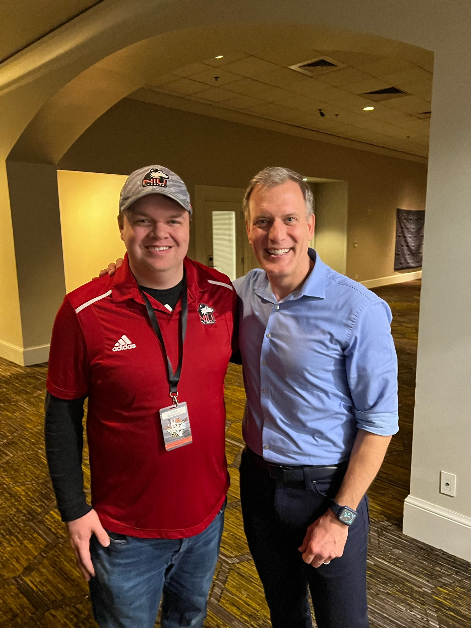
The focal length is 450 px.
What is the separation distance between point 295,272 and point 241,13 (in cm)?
231

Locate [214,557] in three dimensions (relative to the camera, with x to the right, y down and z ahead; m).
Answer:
(-0.06, 0.73, 1.36)

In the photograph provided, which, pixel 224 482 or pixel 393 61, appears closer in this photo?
pixel 224 482

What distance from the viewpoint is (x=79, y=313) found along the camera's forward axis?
112 cm

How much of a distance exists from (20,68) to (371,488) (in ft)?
16.4

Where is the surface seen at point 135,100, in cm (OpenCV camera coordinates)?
(-135, -288, 611)

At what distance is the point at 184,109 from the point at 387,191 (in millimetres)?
6814

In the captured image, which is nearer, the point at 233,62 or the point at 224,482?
the point at 224,482

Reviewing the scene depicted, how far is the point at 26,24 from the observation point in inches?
156

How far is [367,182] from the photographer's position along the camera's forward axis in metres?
11.0

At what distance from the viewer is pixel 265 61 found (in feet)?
16.1

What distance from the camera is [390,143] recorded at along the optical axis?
10312 millimetres

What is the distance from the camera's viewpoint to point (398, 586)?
6.72 feet

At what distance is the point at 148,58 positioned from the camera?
3.73m

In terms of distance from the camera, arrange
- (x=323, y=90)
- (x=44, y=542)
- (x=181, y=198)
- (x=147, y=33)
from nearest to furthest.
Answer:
(x=181, y=198) < (x=44, y=542) < (x=147, y=33) < (x=323, y=90)

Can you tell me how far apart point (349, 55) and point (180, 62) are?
83.0 inches

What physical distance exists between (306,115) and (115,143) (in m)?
3.30

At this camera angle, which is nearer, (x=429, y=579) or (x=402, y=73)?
(x=429, y=579)

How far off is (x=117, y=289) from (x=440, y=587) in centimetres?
198

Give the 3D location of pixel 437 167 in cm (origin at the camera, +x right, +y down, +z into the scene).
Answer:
(92, -67, 205)

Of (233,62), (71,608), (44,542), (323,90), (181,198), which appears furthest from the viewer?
(323,90)

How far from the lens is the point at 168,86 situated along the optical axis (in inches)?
228

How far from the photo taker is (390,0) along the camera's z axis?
2.03m
